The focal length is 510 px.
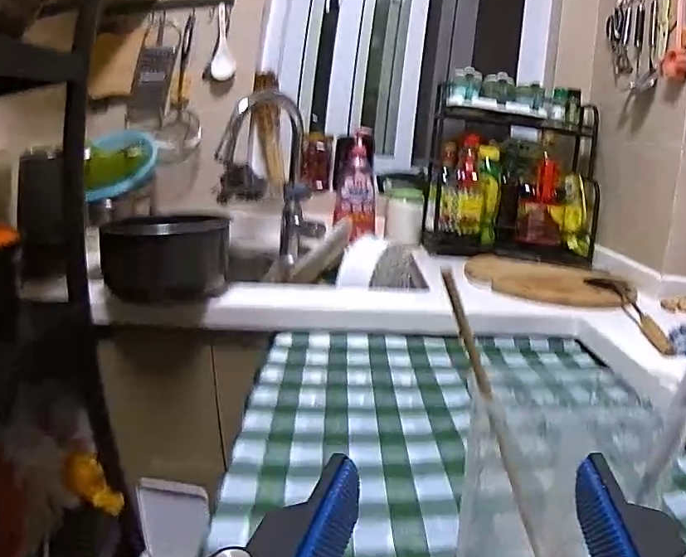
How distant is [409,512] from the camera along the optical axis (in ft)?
1.263

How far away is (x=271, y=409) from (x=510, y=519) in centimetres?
33.0

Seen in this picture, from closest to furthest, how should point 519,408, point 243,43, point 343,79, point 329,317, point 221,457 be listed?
point 519,408, point 329,317, point 221,457, point 243,43, point 343,79

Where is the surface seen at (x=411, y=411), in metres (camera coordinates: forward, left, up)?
(0.560, -0.075, -0.150)

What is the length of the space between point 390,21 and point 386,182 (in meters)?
0.464

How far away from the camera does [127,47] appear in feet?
3.939

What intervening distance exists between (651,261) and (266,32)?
1.098 metres

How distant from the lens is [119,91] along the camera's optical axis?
4.018ft

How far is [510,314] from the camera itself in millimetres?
767

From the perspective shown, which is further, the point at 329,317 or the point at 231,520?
the point at 329,317

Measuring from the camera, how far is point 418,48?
4.242 ft

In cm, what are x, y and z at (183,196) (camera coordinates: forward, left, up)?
(130.5, 43.0, 21.9)

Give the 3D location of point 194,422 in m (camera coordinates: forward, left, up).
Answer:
(0.823, 0.262, -0.233)

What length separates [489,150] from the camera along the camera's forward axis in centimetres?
116.6

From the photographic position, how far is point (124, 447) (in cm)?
83.9

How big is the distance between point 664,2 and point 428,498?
3.462ft

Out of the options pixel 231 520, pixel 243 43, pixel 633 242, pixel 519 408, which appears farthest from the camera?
pixel 243 43

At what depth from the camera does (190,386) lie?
2.647ft

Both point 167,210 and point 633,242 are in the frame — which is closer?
point 633,242

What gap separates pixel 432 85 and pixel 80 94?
0.949 m

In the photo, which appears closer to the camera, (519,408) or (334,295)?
(519,408)

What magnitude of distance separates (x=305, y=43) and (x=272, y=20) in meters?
0.127

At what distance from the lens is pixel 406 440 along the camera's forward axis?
0.499 m
